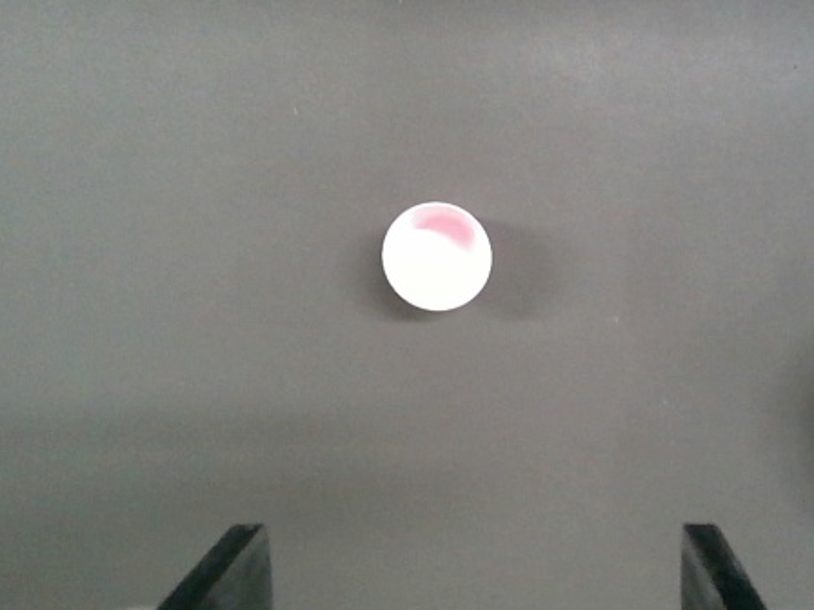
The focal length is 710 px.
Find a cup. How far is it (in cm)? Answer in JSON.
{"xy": [436, 256], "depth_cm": 51.6}
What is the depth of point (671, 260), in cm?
58.8
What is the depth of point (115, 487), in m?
0.586
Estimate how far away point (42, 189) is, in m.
0.547
